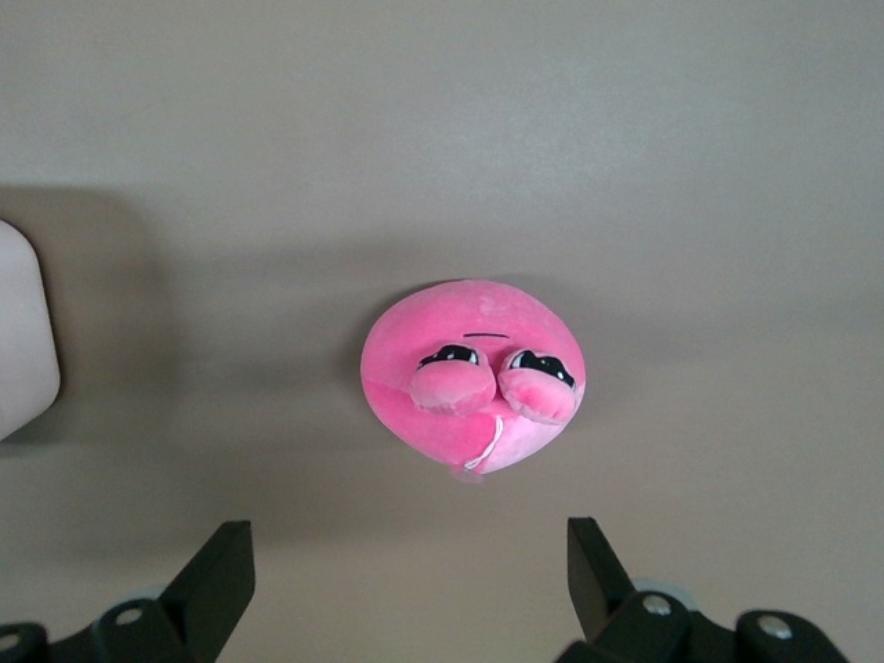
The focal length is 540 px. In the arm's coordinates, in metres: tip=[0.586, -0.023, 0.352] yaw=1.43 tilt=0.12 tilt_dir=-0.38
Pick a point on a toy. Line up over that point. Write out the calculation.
Toy: at (474, 373)
Going straight down, the gripper lands at: (434, 358)
Error right in the picture: about 0.025 m
Error up in the picture: about -0.005 m
Picture right, in the arm's axes = (cos(yaw), sin(yaw)) = (cos(1.43), sin(1.43)) = (0.140, 0.990)
Picture up, in the arm's axes = (-sin(yaw), cos(yaw)) = (-0.990, 0.140)
Move = error right * picture right + error up * picture up = 0.025 * (0.140, 0.990) + (-0.005) * (-0.990, 0.140) = (0.008, 0.024) m
Target = tip + move = (0.586, -0.023) + (0.008, 0.024) = (0.594, 0.001) m
Length of the move = sqrt(0.008^2 + 0.024^2) = 0.025 m
Lined up before moving (within 0.02 m)? 0.025 >= 0.02, so no
